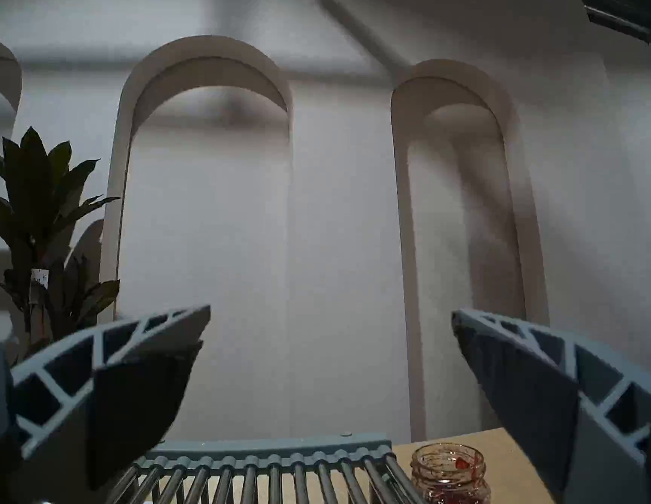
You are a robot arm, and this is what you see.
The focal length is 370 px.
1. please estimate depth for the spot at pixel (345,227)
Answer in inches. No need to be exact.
Around 65 inches.
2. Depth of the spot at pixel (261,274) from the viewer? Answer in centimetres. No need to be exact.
174 centimetres or so.
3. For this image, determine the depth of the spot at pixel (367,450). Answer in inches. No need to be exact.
Approximately 11 inches.
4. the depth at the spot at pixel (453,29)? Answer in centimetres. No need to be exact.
191 centimetres or so.
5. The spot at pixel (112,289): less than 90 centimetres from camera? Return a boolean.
false
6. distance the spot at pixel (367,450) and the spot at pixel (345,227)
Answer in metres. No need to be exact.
It comes to 1.38 metres.
